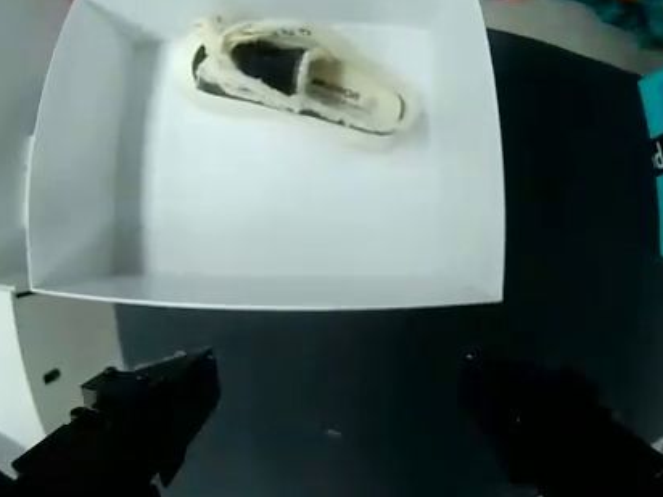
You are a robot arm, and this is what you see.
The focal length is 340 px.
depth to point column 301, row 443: 35.7 cm
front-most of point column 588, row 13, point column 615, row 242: Point column 615, row 242
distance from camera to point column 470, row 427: 35.4 cm
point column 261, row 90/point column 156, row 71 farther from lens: Point column 156, row 71
